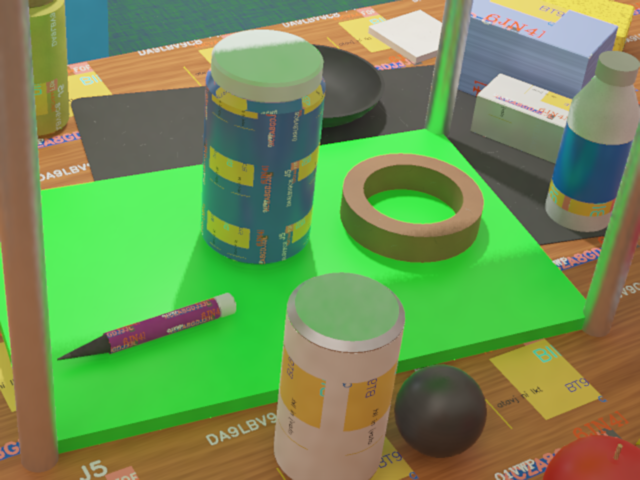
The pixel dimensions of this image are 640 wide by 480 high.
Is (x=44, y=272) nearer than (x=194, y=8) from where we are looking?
Yes

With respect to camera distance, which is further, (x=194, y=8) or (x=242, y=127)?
(x=194, y=8)

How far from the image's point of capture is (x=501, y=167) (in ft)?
3.31

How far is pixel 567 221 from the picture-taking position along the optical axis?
0.94m

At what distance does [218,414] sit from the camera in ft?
2.48

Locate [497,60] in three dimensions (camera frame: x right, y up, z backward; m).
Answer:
(0.157, 0.159, -1.065)

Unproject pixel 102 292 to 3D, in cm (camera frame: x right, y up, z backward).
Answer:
(-14.8, -3.6, -82.2)

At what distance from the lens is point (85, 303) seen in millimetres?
812

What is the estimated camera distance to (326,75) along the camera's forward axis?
1.08 metres

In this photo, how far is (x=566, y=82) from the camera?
1.04 m

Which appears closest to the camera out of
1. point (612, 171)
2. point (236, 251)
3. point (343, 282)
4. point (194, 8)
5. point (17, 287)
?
point (17, 287)

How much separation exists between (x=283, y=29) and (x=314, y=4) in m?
1.68

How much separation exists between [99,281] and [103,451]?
145mm

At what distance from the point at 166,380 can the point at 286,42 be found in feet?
0.79

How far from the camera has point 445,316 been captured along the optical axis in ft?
2.74

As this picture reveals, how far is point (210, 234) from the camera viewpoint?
2.807 ft

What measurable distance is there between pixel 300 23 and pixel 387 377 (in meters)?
0.59
